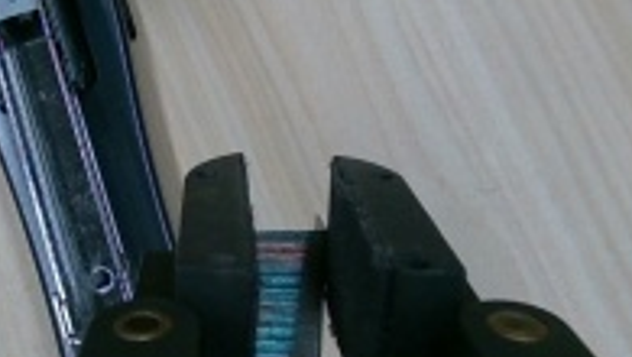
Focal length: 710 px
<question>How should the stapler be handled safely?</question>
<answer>Hold it by its outer sides and keep clear of the end where staples come out.</answer>
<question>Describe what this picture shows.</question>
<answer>Two black gripper fingers are on either side of a striped bluish item above a pale wood-grain surface, with a dark stapler with shiny metal parts on the left.</answer>
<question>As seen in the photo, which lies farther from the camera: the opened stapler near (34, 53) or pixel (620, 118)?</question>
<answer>That's pixel (620, 118).</answer>
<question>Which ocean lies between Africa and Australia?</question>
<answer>The Indian Ocean lies between Africa and Australia.</answer>
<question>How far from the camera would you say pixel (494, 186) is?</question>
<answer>Roughly 0.222 m from the viewpoint.</answer>
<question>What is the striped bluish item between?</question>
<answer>It is between the two black gripper fingers.</answer>
